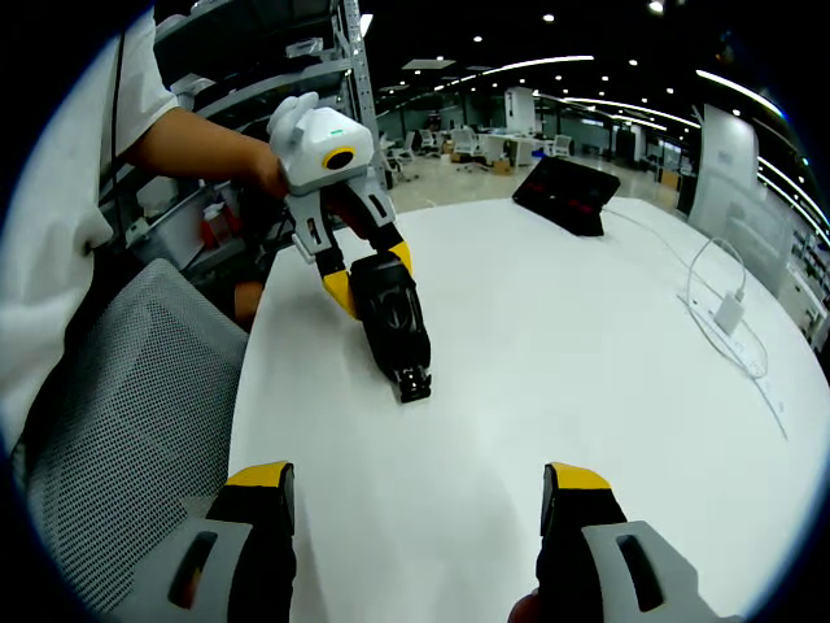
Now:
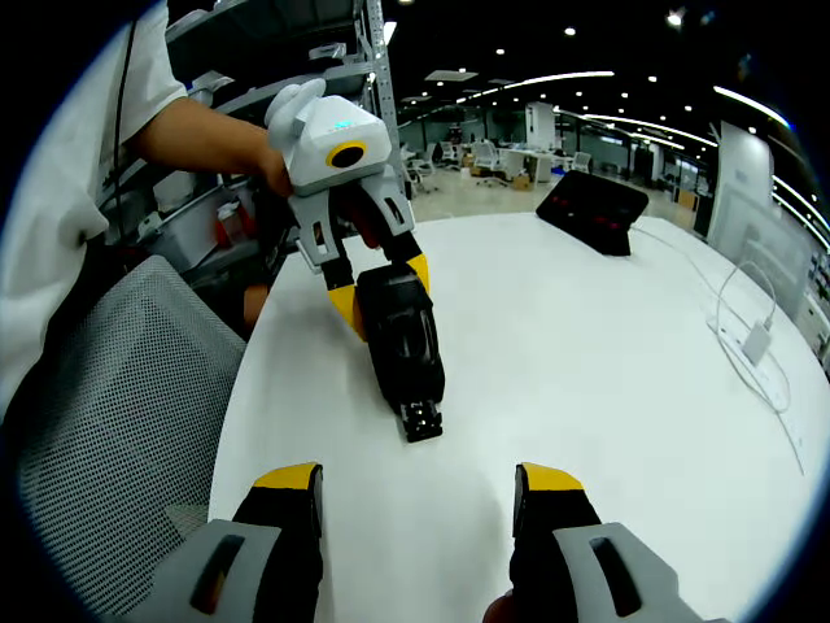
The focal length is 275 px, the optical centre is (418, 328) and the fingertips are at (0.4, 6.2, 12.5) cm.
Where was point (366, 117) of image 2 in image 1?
[354, 125]
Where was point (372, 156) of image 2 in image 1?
[359, 159]
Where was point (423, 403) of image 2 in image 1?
[414, 368]
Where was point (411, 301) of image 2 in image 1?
[397, 281]
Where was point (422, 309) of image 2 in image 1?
[407, 287]
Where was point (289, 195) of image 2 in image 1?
[285, 194]
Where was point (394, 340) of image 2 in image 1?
[385, 314]
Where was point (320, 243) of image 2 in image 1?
[314, 235]
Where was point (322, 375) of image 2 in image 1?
[319, 357]
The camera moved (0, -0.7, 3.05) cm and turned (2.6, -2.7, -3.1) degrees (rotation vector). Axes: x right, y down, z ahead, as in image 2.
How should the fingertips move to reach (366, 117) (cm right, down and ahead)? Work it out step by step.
In image 1: (354, 125)
Lens distortion: significant, but it mostly cancels in the depth
With the camera's turn undone = (354, 125) rotated by (-2.6, 2.7, 3.1) degrees = (380, 143)
Disparity in y = 143 − 117 = 26 px
Pixels from centre = 143 − 328 = -185 px
Depth = (focal length × move down − pixels from centre × move ahead) / disparity = (275 × (-0.7) − (-185) × 3.05) / 26 = (-192.5 − (-564.25)) / 26 = 371.75 / 26 = 14.3 cm
Right of the camera ≈ -3.5 cm
Down from the camera ≈ -14.3 cm
From the fingertips = (right, down, depth) − fingertips = (-3.5, -14.3, 14.3) − (0.4, 6.2, 12.5) = (-3.9, -20.5, 1.8) cm
Is that point where the fingertips would close? no
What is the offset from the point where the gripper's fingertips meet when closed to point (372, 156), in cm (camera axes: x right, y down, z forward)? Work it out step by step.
In image 1: (359, 159)
Lens distortion: too large to triangulate
Estimated depth ≈ 16.6 cm
Right of the camera ≈ -3.2 cm
Down from the camera ≈ -12.3 cm
From the fingertips = (right, down, depth) − fingertips = (-3.2, -12.3, 16.6) − (0.4, 6.2, 12.5) = (-3.6, -18.5, 4.1) cm
Is that point where the fingertips would close? no
